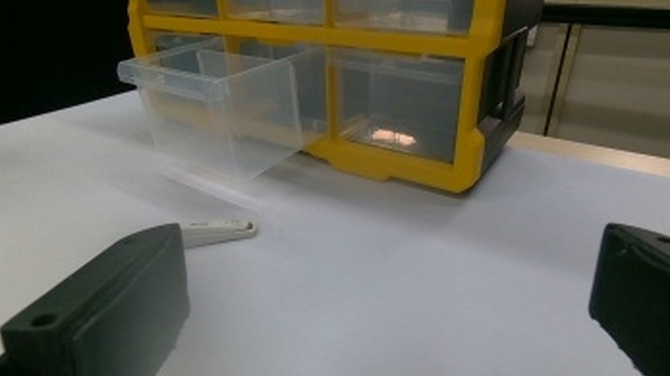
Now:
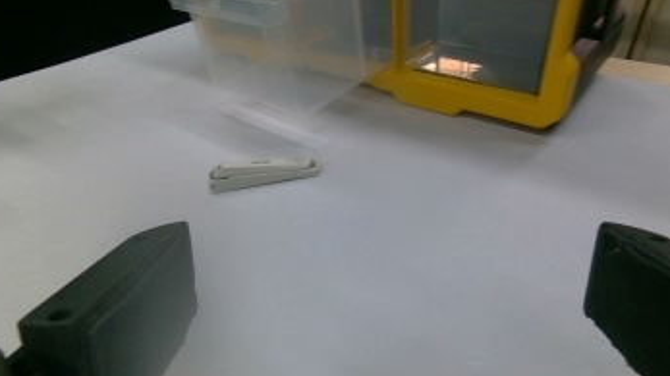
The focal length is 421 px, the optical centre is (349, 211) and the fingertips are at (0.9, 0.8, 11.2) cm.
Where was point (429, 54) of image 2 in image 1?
[361, 127]
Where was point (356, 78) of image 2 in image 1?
[294, 146]
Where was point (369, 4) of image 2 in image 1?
[305, 83]
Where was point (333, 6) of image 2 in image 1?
[270, 84]
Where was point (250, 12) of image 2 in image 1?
[194, 88]
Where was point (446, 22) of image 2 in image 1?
[376, 100]
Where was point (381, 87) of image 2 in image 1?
[317, 155]
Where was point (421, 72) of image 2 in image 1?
[352, 142]
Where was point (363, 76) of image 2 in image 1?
[301, 144]
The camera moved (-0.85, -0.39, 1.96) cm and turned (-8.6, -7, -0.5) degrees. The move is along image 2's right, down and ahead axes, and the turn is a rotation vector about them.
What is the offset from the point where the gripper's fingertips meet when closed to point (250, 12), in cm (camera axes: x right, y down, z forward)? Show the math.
Same point in image 1: (194, 88)
Lens distortion: small
Corrected for the turn = (194, 88) rotated by (8.6, 7, 0.5) degrees = (245, 21)
Shift in y = 21 - 12 = 9 px, too small to triangulate
Depth by eye ≈ 25.8 cm
Right of the camera ≈ -6.2 cm
Down from the camera ≈ -12.3 cm
From the fingertips = (right, down, depth) - fingertips = (-6.2, -12.3, 25.8) - (0.9, 0.8, 11.2) = (-7.1, -13.1, 14.6) cm
Between the fingers? no
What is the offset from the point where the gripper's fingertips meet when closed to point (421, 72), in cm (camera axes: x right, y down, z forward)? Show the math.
Same point in image 1: (352, 142)
Lens distortion: small, but the parallax is too slight for a reliable depth
Depth by eye ≈ 33.5 cm
Right of the camera = (x - centre x) · depth / focal length = (421 - 349) · 33.5 / 421 = 5.7 cm
Down from the camera = (y - centre y) · depth / focal length = (72 - 211) · 33.5 / 421 = -11.1 cm
From the fingertips = (right, down, depth) - fingertips = (5.7, -11.1, 33.5) - (0.9, 0.8, 11.2) = (4.8, -11.9, 22.3) cm
Between the fingers? no
